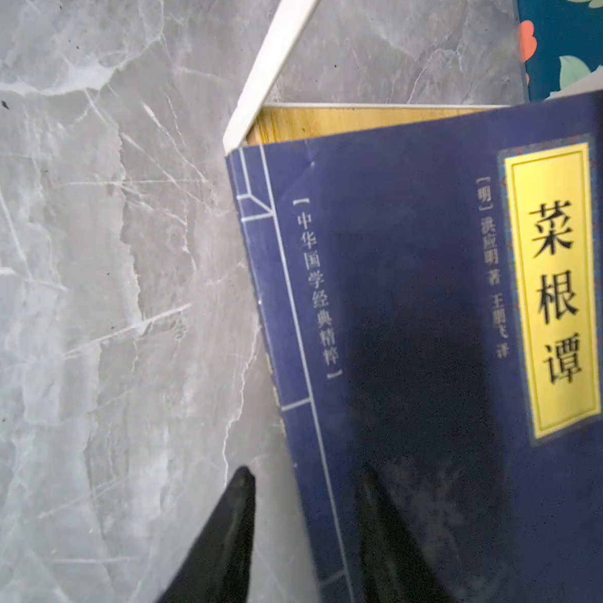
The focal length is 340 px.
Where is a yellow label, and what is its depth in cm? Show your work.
Position in the image: (550, 187)
Opposite edges: (545, 150), (571, 424)
Span in pixels = √((571 − 545)² + (424 − 150)²) = 275 px
Real span ≈ 9.2 cm
Distance = focal length × real span ÷ span in pixels = 340 × 9.2 ÷ 275 = 11.4 cm
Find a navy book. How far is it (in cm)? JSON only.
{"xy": [437, 240], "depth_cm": 10.7}
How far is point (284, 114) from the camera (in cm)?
14.5
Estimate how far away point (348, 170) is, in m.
0.098
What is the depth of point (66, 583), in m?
0.135
